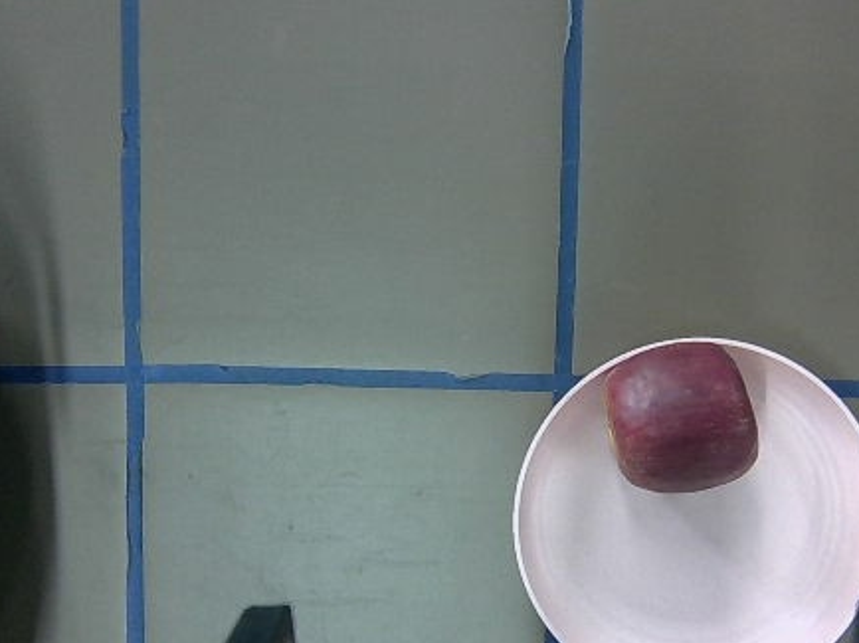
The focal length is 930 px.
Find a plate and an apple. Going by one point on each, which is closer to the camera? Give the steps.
Plate: at (701, 594), depth: about 52.1 cm
Apple: at (675, 400), depth: about 44.4 cm
Compare the depths: 44.4 < 52.1
Closer: apple
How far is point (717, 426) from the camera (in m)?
0.441
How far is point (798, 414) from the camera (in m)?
0.502
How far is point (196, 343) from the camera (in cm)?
51.7
